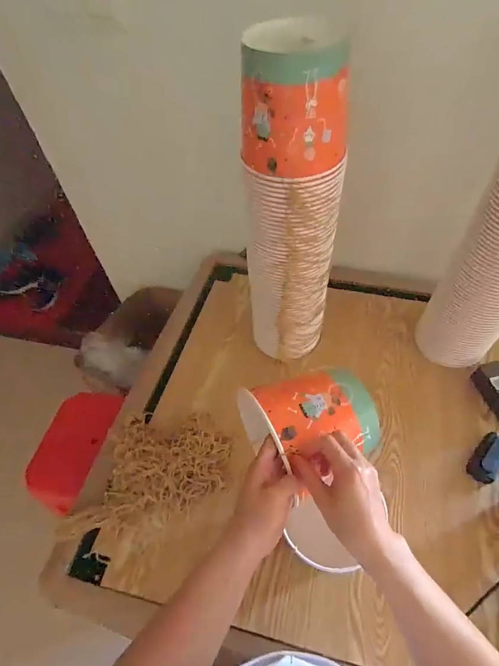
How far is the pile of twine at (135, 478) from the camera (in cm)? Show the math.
Opposite edges: (60, 533), (229, 440)
Physical span ~ 37.6 cm
Apparent span = sqrt((229 - 60)**2 + (533 - 440)**2) = 193 px
Focal length ~ 350 px
Depth = focal length * physical span / apparent span = 350 * 37.6 / 193 = 68.2 cm
